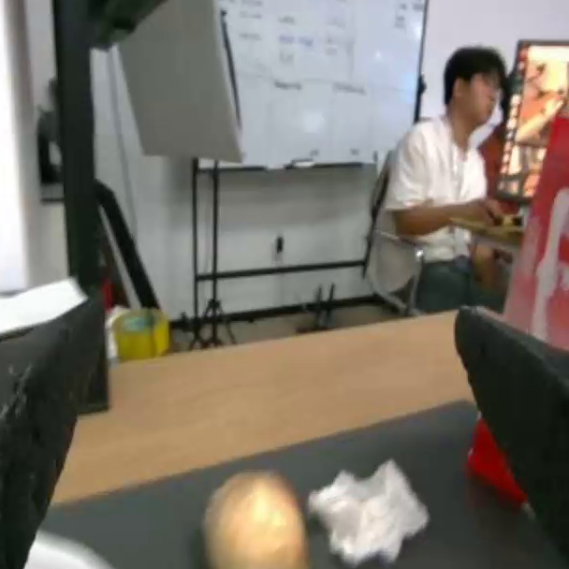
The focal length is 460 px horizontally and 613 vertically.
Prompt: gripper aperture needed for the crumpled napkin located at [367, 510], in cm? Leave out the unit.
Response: 8.5

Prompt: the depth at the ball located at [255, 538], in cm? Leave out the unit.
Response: 33.8

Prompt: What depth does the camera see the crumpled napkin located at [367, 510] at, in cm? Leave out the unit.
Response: 39.3

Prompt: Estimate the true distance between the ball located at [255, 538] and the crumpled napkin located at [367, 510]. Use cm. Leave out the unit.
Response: 11.2

